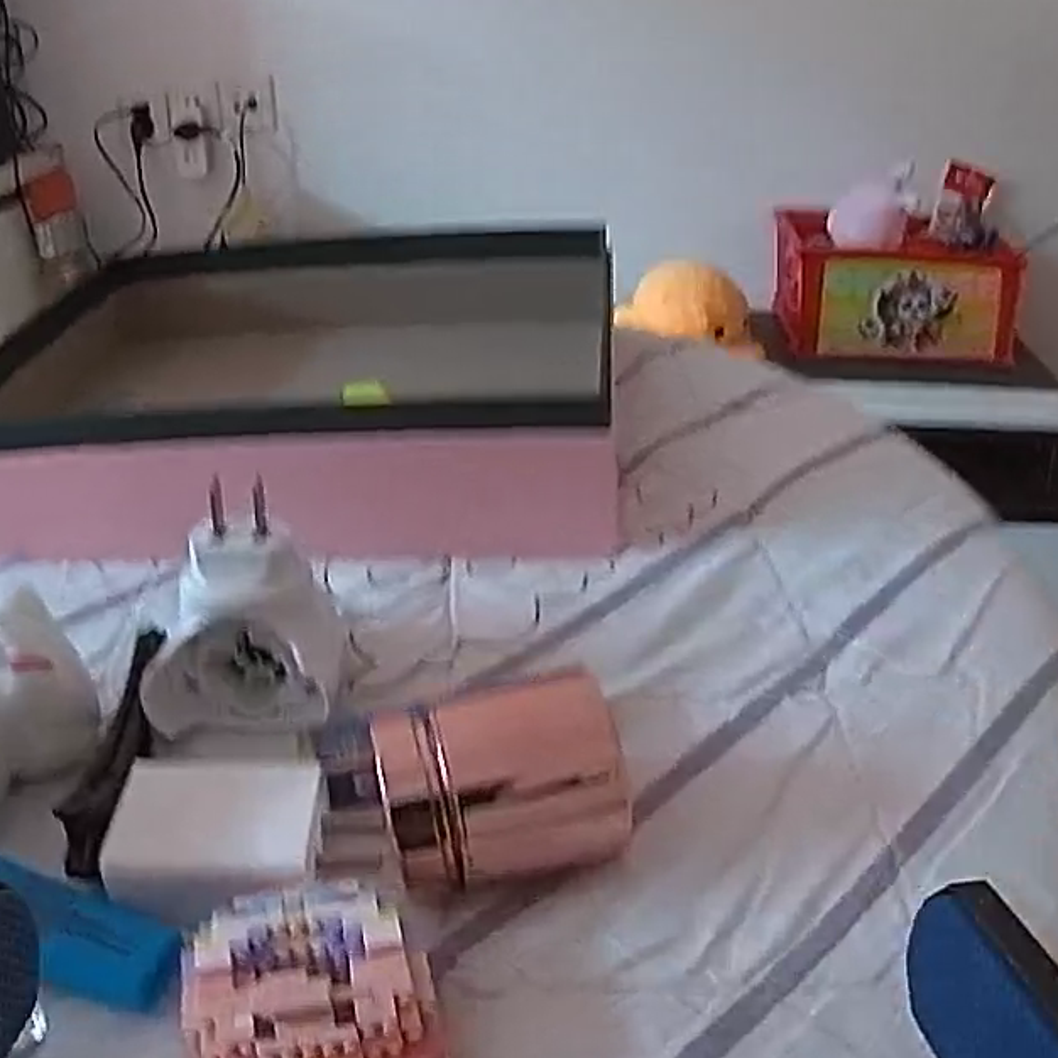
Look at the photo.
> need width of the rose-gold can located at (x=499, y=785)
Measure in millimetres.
Around 53 mm
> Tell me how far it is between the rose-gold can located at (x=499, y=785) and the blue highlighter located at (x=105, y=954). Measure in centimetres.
Around 9.5 cm
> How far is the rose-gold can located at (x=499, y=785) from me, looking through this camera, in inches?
Around 8.7 in
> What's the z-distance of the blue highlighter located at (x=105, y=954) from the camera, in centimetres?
Around 21.1 cm
